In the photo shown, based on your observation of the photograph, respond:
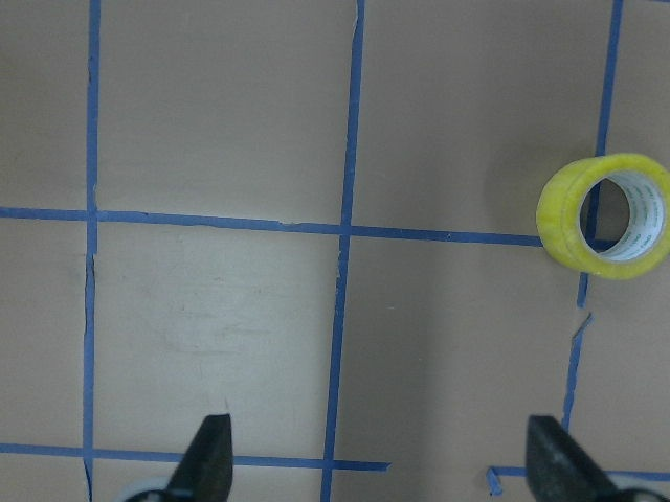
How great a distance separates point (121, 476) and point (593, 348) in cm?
49.4

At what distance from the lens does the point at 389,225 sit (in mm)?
471

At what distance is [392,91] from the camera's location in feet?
1.50

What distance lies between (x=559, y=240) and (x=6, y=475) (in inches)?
23.04

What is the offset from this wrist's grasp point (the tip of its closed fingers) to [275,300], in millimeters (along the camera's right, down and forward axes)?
(-73, -11, 315)

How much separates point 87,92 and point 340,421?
1.307 ft

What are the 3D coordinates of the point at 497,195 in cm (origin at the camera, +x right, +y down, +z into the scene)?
(15.6, -5.6, 47.2)

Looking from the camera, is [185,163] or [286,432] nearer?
[185,163]

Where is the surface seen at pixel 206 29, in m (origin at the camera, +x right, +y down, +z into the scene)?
(-0.120, -0.205, 0.445)

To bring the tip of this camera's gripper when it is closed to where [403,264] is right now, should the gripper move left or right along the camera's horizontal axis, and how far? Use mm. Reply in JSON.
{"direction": "right", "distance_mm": 52}

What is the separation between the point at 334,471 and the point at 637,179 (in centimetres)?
40.3

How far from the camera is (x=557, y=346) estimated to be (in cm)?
49.0

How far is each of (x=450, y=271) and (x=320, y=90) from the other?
0.702 ft

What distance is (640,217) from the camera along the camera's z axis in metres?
0.46

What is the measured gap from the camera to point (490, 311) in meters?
0.48

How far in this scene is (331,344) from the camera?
48.1cm

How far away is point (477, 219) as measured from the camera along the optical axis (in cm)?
47.4

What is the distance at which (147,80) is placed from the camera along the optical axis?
449 millimetres

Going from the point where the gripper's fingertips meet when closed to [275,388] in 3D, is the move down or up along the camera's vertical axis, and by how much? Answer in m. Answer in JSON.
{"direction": "down", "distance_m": 0.078}

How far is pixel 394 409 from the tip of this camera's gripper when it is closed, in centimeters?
34.9

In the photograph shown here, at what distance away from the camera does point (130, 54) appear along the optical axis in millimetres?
446

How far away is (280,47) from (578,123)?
29.3 cm

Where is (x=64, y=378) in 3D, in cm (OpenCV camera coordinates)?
(-26.8, 12.3, 47.6)

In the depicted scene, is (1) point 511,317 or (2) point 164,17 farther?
(1) point 511,317
